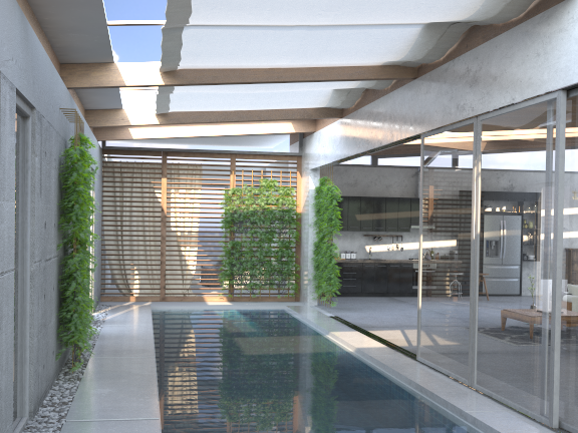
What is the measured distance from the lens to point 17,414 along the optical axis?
680 centimetres

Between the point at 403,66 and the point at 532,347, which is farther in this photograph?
the point at 403,66

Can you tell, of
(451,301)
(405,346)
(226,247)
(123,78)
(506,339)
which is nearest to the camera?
(506,339)

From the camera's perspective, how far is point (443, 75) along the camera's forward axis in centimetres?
989

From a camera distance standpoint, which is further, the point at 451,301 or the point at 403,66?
the point at 403,66

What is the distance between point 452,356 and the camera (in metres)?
9.43

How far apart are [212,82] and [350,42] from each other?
6.47 ft

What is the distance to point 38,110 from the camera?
7.35m

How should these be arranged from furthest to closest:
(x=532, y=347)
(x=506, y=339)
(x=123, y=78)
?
1. (x=123, y=78)
2. (x=506, y=339)
3. (x=532, y=347)

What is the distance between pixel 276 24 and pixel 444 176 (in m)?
2.61

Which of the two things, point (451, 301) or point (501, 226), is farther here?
point (451, 301)

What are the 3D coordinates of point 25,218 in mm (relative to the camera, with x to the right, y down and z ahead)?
(-2063, 15, 7097)

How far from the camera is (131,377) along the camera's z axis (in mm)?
9183

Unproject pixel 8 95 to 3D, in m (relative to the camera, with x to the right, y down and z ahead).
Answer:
(-1.77, -0.76, 5.75)

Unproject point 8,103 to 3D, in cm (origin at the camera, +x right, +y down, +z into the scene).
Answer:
(-177, -71, 575)

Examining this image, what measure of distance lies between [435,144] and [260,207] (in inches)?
337

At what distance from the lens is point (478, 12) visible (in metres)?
7.81

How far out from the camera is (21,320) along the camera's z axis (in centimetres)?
699

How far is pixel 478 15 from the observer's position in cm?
792

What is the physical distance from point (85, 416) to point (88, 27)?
3.60 metres

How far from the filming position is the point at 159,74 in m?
10.4

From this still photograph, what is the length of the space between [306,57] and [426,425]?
14.0ft

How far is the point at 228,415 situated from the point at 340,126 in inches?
322
